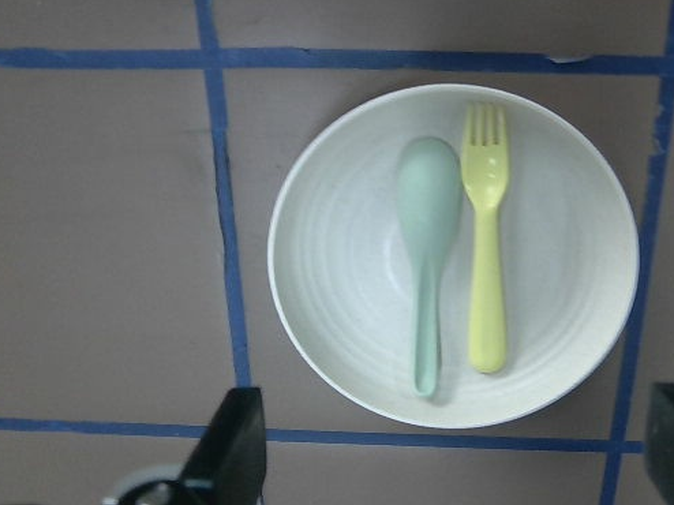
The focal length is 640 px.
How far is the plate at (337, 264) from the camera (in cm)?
34.0
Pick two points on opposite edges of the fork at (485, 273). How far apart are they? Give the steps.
Real size ≈ 15.5 cm
Edge pixels: (485, 104), (485, 371)
Size in the image = 371 - 104 = 267 px
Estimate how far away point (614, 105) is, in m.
0.33
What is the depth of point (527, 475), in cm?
42.1
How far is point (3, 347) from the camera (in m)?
0.39
